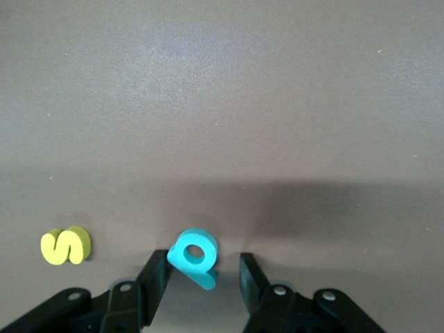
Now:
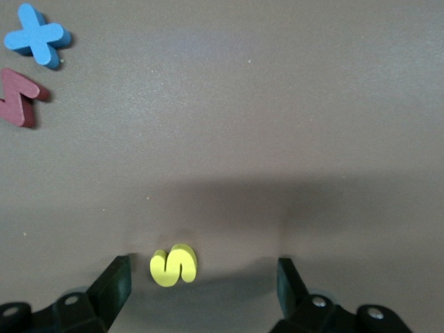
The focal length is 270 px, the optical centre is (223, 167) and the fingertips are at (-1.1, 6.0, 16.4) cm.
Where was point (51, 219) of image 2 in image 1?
out of view
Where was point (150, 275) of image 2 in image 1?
[41, 252]
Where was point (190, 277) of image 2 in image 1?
[77, 259]
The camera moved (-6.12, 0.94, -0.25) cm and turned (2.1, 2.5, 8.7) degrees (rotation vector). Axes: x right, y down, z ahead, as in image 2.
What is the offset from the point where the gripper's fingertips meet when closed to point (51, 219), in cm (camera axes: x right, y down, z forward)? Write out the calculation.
In image 1: out of view, so can't triangulate
Depth ≈ 15.2 cm
Right of the camera = (x - centre x) × depth / focal length = (51 - 223) × 15.2 / 270 = -9.7 cm
Down from the camera = (y - centre y) × depth / focal length = (219 - 167) × 15.2 / 270 = 2.9 cm
Offset = (right, down, depth) - fingertips = (-9.7, 2.9, 15.2) - (-1.1, 6.0, 16.4) = (-8.6, -3.1, -1.2) cm
If I closed now, would that point be between the fingertips? no
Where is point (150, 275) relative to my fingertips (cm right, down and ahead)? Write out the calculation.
In image 1: (41, 252)
Lens distortion: small
Corrected for the turn = (41, 252) rotated by (-2.1, -2.5, -8.7) degrees = (37, 295)
Disparity in x = 37 - 150 = -113 px
Pixels from centre = 37 - 223 = -186 px
Depth = (focal length × move right - pixels from centre × move ahead) / disparity = (270 × (-6.12) - (-186) × (-0.25)) / (-113) = (-1652.4 - 46.5) / (-113) = -1698.9 / (-113) = 15.0 cm
Right of the camera = (x - centre x) × depth / focal length = (150 - 223) × 15.0 / 270 = -4.1 cm
Down from the camera = (y - centre y) × depth / focal length = (275 - 167) × 15.0 / 270 = 6.0 cm
Offset = (right, down, depth) - fingertips = (-4.1, 6.0, 15.0) - (-1.1, 6.0, 16.4) = (-3.0, 0.0, -1.4) cm
If I closed now, would that point be between the fingertips? maybe
